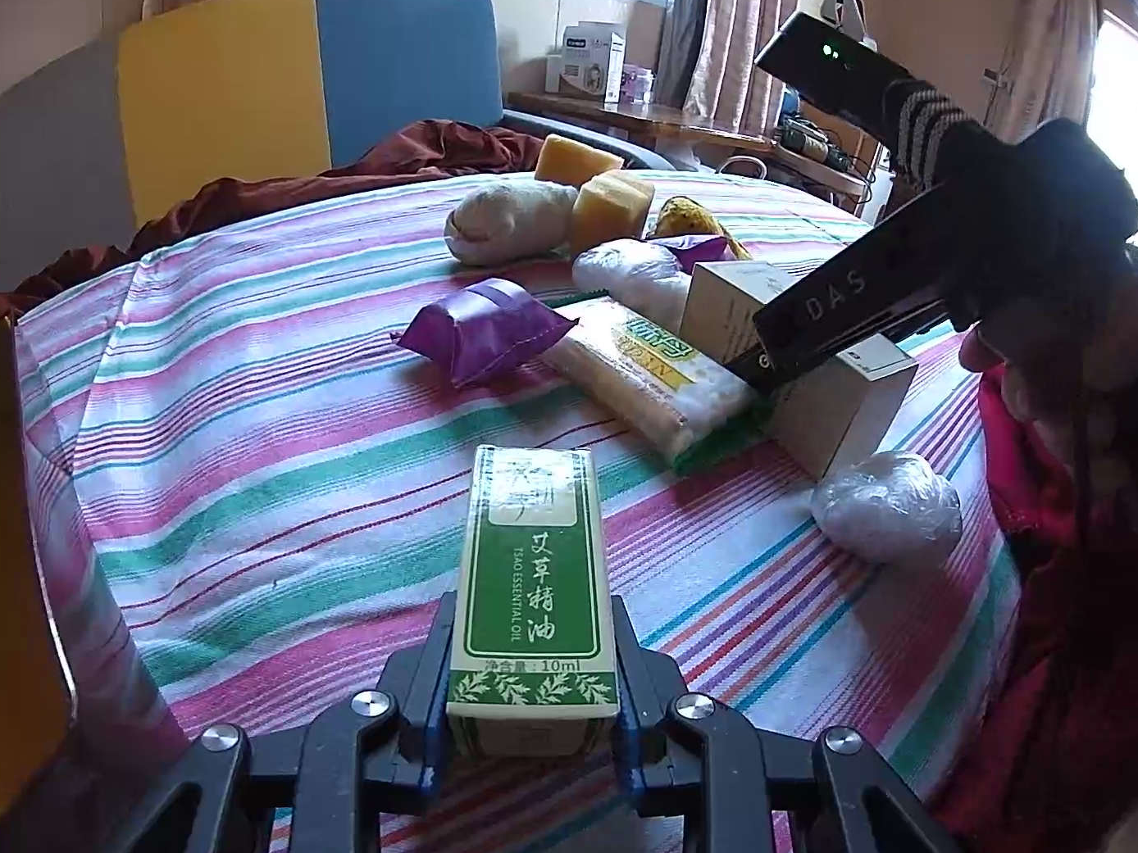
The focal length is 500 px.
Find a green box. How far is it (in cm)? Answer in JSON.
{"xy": [534, 678], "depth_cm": 8.3}
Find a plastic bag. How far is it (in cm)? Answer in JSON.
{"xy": [885, 508], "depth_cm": 12.9}
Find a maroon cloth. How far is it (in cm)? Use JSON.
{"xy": [430, 149], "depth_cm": 53.6}
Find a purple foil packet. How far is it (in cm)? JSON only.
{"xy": [489, 326], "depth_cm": 18.6}
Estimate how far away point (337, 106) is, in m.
0.681
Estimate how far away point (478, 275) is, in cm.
27.3
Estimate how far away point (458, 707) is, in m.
0.080
